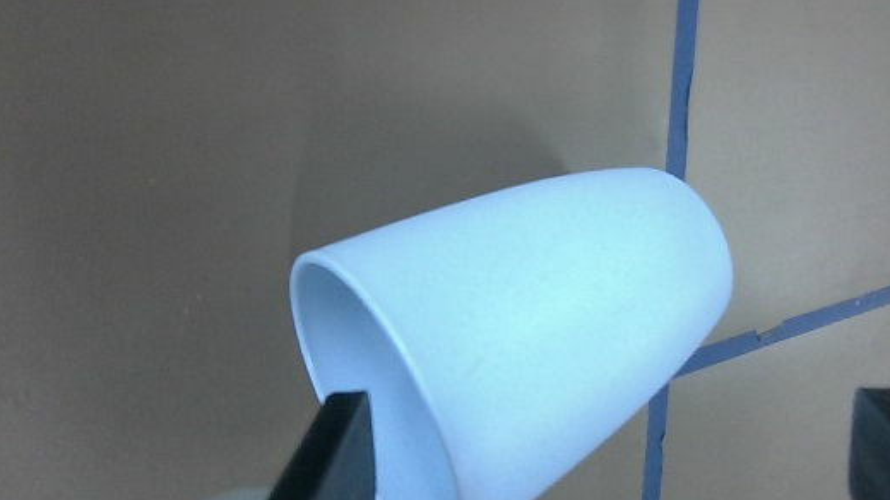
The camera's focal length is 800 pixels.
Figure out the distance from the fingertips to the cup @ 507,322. Approx. 2.9 cm
